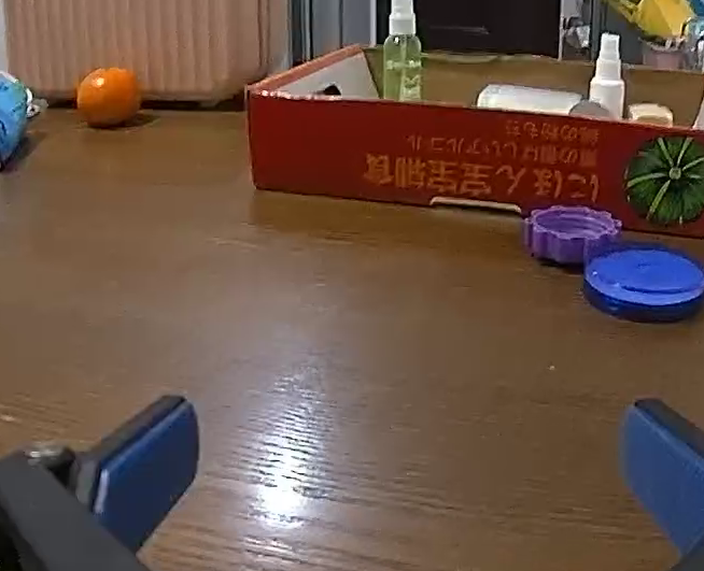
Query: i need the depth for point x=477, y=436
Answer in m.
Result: 0.297
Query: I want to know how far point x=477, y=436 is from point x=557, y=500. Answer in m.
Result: 0.046
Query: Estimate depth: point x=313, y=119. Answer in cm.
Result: 51.9
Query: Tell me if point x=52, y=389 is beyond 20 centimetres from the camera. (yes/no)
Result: yes
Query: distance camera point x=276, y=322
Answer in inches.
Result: 15.2
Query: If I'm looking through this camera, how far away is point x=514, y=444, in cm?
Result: 29.1
